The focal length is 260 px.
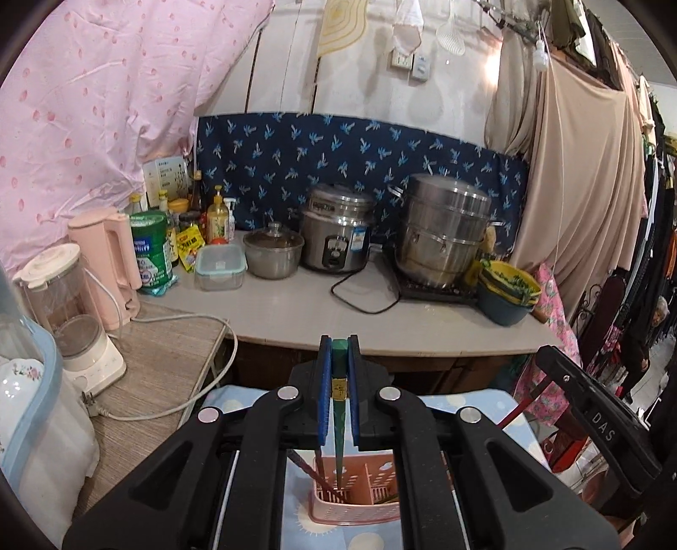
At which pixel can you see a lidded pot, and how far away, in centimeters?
[273,249], 71.9 centimeters

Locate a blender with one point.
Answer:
(72,321)

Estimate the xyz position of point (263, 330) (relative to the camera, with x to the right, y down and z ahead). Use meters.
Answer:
(-0.172, 0.127, 0.563)

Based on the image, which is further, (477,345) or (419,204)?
(419,204)

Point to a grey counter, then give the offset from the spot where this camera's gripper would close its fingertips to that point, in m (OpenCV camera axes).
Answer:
(321, 313), offset (-0.044, 0.064, 0.528)

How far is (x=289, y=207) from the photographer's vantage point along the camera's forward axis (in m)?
1.035

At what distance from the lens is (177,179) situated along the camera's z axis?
0.816 m

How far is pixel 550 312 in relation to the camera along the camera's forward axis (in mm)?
789

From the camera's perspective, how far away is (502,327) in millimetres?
705

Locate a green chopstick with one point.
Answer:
(338, 406)

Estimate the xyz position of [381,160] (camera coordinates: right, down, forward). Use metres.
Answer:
(0.164, -0.438, 0.926)

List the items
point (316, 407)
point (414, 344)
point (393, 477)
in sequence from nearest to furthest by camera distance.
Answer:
point (316, 407) → point (393, 477) → point (414, 344)

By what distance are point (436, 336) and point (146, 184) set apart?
1.038m

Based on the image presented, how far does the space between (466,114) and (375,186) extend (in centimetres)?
60.0

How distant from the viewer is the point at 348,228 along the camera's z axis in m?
0.767

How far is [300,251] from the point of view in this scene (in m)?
0.795

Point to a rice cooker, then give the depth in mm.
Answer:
(338,237), 771 mm

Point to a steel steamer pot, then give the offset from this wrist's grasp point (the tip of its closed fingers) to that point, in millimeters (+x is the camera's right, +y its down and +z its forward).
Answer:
(444, 228), offset (295, -163, 549)

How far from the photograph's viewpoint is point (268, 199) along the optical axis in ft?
3.373

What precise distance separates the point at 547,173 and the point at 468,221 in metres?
0.627

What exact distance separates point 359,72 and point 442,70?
0.386 meters

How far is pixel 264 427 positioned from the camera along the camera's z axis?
6.0 cm

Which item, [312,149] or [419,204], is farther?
[312,149]
